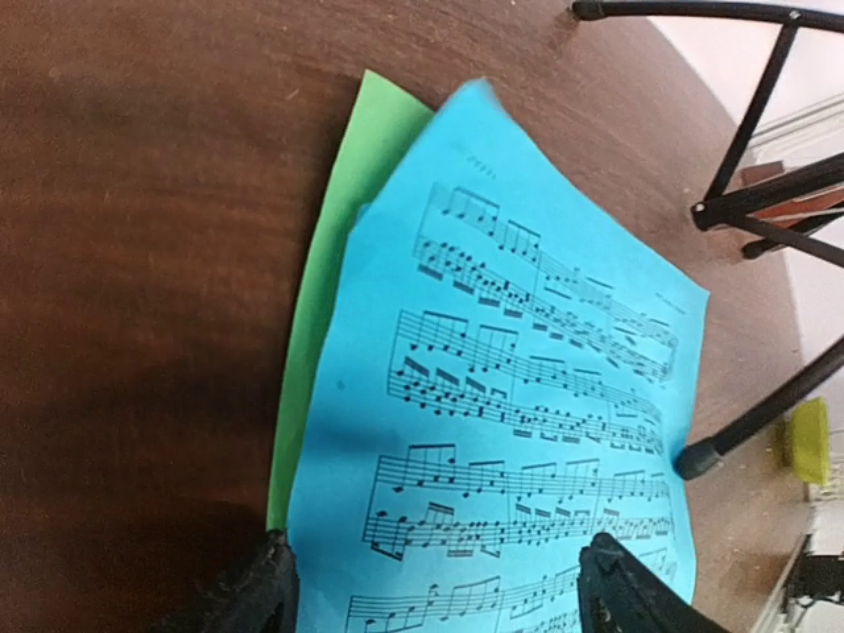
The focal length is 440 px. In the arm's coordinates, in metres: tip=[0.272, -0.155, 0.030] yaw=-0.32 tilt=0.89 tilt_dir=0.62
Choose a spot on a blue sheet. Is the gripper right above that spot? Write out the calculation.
Blue sheet: at (503, 408)
Spot straight below the gripper: (395, 545)
Offset right in the picture ≈ 0.039 m
Offset up in the picture ≈ 0.039 m
Picture right, in the arm's axes = (cos(yaw), sin(yaw)) = (cos(-0.32), sin(-0.32)) = (0.949, -0.315)
Picture up, in the arm's axes = (-sin(yaw), cos(yaw)) = (0.315, 0.949)
Move = offset right × picture right + offset up × picture up = 0.039 × (0.949, -0.315) + 0.039 × (0.315, 0.949) = (0.049, 0.025) m
New position = tip + move = (0.272, -0.155) + (0.049, 0.025) = (0.321, -0.130) m
Distance to move = √(0.049² + 0.025²) = 0.055 m
Lined up (within 0.02 m)? 0.055 ≥ 0.02, so no
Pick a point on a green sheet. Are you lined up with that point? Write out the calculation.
Green sheet: at (388, 119)
Spot straight below the gripper: (395, 545)
Offset right in the picture ≈ -0.008 m
Offset up in the picture ≈ 0.129 m
Picture right, in the arm's axes = (cos(yaw), sin(yaw)) = (cos(-0.32), sin(-0.32)) = (0.949, -0.315)
Picture up, in the arm's axes = (-sin(yaw), cos(yaw)) = (0.315, 0.949)
Move = offset right × picture right + offset up × picture up = -0.008 × (0.949, -0.315) + 0.129 × (0.315, 0.949) = (0.033, 0.125) m
New position = tip + move = (0.272, -0.155) + (0.033, 0.125) = (0.305, -0.030) m
Distance to move = √(0.033² + 0.125²) = 0.129 m
Lined up (within 0.02 m)? 0.129 ≥ 0.02, so no
